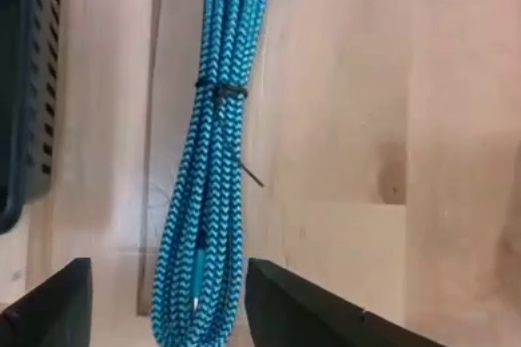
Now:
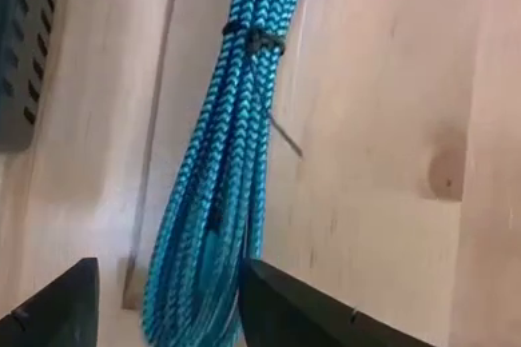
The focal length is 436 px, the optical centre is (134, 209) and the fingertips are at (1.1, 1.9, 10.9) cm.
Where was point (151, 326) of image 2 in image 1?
[160, 328]
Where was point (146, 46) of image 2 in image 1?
[134, 97]
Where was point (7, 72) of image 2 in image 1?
[28, 148]
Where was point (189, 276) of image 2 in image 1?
[185, 287]
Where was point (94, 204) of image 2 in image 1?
[105, 229]
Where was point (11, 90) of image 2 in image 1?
[32, 160]
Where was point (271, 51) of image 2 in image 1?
[236, 98]
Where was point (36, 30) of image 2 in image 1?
[44, 101]
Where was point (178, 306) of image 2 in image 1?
[179, 311]
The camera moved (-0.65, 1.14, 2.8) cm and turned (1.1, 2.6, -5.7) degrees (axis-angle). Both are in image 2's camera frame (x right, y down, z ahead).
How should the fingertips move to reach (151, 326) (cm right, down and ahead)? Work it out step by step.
Match in image 1: (160, 328)
Lens distortion: small
With the camera's turn undone = (160, 328) rotated by (-1.1, -2.6, 5.7) degrees = (128, 338)
Parallax in x = 128 − 151 = -23 px
Pixels from centre = 128 − 134 = -6 px
Depth = (focal length × move right − pixels from centre × move ahead) ÷ parallax = (436 × (-0.65) − (-6) × 2.8) ÷ (-23) = (-283.4 − (-16.8)) ÷ (-23) = -266.6 ÷ (-23) = 11.6 cm
Right of the camera = (x − centre x) × depth ÷ focal length = (151 − 134) × 11.6 ÷ 436 = 0.5 cm
Down from the camera = (y − centre y) × depth ÷ focal length = (326 − 209) × 11.6 ÷ 436 = 3.1 cm
From the fingertips = (right, down, depth) − fingertips = (0.5, 3.1, 11.6) − (1.1, 1.9, 10.9) = (-0.6, 1.2, 0.7) cm
Between the fingers? maybe
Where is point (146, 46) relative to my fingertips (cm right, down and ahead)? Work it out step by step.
Match in image 1: (134, 97)
Lens distortion: small
With the camera's turn undone = (134, 97) rotated by (-1.1, -2.6, 5.7) degrees = (125, 105)
Parallax in y = 105 − 46 = 59 px
Pixels from centre = 105 − 209 = -104 px
Depth = (focal length × move down − pixels from centre × move ahead) ÷ parallax = (436 × 1.14 − (-104) × 2.8) ÷ 59 = (497.04 − (-291.2)) ÷ 59 = 788.24 ÷ 59 = 13.4 cm
Right of the camera = (x − centre x) × depth ÷ focal length = (146 − 134) × 13.4 ÷ 436 = 0.4 cm
Down from the camera = (y − centre y) × depth ÷ focal length = (46 − 209) × 13.4 ÷ 436 = -5.0 cm
From the fingertips = (right, down, depth) − fingertips = (0.4, -5.0, 13.4) − (1.1, 1.9, 10.9) = (-0.7, -6.9, 2.5) cm
Between the fingers? no
